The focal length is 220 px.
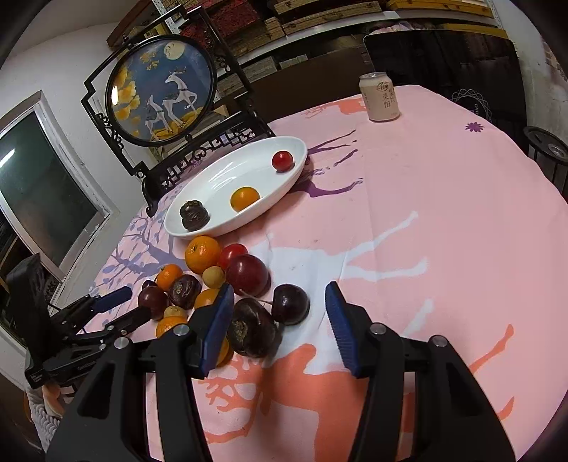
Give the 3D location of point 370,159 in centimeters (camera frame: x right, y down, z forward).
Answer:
(11.8, -9.5, 26.0)

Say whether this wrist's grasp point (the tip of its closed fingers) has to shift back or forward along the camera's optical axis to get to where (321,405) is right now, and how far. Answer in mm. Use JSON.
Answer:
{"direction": "back", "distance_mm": 25}

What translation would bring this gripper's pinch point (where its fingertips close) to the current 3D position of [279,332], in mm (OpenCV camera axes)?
(-3, 41, 27)

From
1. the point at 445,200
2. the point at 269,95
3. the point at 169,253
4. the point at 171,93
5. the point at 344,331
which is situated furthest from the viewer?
the point at 269,95

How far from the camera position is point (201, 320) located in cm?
8.4

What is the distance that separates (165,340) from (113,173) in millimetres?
1543

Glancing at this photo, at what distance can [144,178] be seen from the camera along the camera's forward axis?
0.513 m

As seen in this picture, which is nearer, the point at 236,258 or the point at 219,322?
the point at 219,322

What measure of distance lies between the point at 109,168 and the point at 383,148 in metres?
1.531

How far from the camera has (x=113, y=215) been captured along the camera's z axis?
1119 mm

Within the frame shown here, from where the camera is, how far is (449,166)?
0.610ft

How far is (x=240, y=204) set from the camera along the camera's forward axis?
10.12 inches

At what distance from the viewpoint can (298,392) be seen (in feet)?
0.380

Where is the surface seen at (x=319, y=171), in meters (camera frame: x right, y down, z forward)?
(0.054, -0.085, 0.294)

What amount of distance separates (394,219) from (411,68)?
1056 millimetres

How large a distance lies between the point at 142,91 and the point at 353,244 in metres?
0.583

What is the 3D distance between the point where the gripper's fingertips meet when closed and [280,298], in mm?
24

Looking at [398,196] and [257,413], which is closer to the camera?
[257,413]

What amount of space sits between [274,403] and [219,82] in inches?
56.49

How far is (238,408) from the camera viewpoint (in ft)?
0.392

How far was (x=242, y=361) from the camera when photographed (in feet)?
0.489

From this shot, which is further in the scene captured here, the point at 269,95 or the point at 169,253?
the point at 269,95

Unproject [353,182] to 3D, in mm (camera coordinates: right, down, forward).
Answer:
(86, -59, 243)

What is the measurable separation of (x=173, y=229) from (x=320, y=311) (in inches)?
9.77

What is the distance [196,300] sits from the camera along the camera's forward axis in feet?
0.581

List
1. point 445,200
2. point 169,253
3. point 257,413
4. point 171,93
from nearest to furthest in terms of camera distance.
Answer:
point 257,413, point 445,200, point 169,253, point 171,93

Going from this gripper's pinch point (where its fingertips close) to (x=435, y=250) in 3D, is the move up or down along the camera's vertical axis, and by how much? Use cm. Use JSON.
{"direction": "up", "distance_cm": 2.2}
